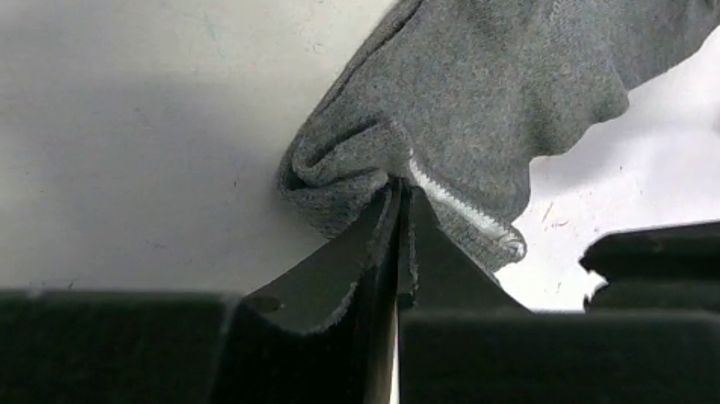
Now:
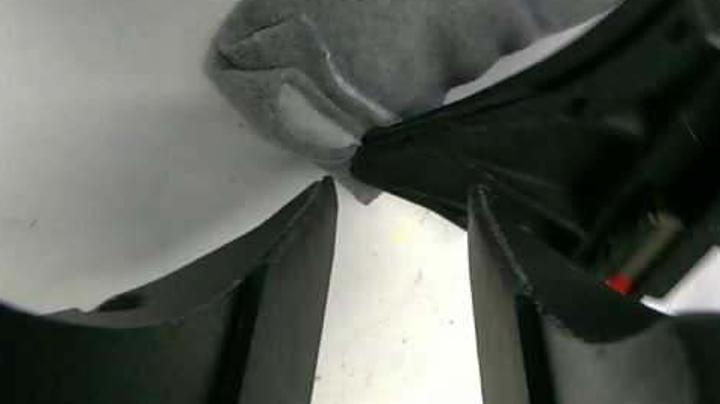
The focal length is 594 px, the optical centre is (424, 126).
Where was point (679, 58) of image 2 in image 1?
moved
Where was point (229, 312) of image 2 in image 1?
on the gripper
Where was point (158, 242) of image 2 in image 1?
hidden
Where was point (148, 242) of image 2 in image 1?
hidden
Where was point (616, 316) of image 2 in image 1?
on the gripper
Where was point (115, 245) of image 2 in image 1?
hidden
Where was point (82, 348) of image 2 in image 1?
on the gripper
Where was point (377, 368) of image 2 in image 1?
out of view
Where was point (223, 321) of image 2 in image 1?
on the gripper
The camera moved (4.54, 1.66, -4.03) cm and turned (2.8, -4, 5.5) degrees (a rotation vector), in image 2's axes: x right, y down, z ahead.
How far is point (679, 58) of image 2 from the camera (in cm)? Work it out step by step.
Same point in image 1: it moved, so can't triangulate
Depth by eye ≈ 14.5 cm
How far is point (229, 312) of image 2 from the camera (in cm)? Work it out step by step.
Same point in image 1: it moves with the camera, so can't triangulate
Depth by eye ≈ 7.3 cm
